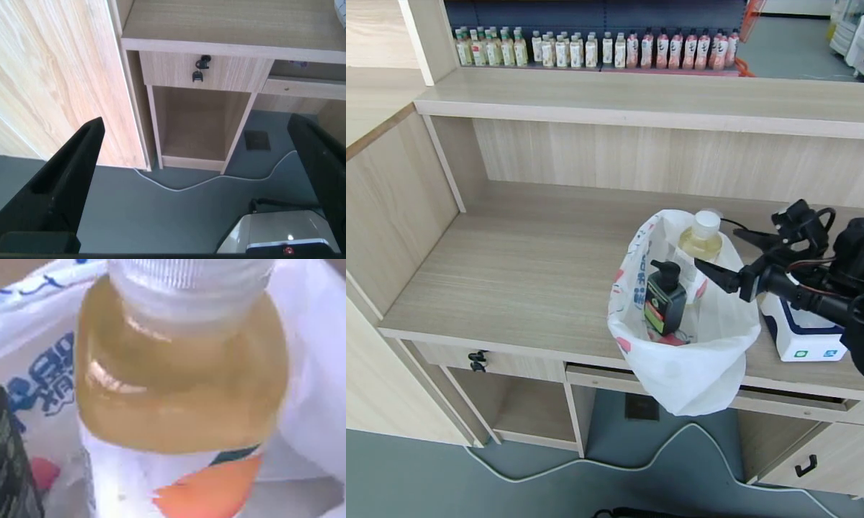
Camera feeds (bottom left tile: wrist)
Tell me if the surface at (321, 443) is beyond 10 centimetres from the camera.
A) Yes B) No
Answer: A) Yes
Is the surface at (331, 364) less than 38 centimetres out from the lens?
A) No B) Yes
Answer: B) Yes
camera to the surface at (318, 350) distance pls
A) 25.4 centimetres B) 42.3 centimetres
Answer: A) 25.4 centimetres
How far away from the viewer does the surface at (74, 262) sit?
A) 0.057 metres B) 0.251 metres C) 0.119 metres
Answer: B) 0.251 metres
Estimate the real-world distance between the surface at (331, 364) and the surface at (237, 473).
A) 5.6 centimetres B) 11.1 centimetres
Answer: B) 11.1 centimetres
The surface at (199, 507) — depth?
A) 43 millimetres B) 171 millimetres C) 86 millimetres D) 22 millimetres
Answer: B) 171 millimetres
